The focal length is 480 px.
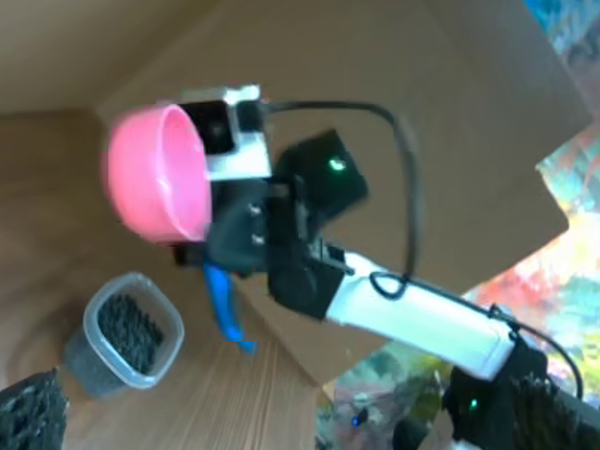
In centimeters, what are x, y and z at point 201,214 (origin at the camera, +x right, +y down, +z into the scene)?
(-5.7, -0.6, 27.9)

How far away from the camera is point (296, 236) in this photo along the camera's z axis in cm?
35.0

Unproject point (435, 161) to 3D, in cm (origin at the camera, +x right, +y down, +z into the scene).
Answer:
(27.4, -12.8, 97.4)

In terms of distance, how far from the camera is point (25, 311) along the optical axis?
1.754 ft

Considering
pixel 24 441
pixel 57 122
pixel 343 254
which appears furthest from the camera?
pixel 57 122

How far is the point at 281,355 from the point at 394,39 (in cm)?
69.2

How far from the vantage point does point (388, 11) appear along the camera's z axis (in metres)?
0.89

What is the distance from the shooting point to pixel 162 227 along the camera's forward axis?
253mm

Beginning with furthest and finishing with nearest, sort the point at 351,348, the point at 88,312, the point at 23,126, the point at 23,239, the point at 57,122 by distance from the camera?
the point at 351,348 → the point at 57,122 → the point at 23,126 → the point at 23,239 → the point at 88,312

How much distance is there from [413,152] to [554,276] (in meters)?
2.35

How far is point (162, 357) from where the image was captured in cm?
59.7

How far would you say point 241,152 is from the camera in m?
0.34

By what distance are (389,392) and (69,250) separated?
2711 millimetres

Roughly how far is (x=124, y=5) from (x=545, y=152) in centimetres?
80.3

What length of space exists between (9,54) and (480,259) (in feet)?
2.99

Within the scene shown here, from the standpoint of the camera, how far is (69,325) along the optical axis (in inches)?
22.75

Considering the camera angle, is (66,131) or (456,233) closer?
(66,131)

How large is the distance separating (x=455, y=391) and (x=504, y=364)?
3.38 inches

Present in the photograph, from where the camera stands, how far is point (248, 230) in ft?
1.07

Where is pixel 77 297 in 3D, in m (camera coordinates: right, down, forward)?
(-0.286, 0.094, 0.619)

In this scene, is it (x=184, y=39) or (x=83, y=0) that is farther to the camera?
(x=184, y=39)

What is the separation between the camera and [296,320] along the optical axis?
1.10 meters
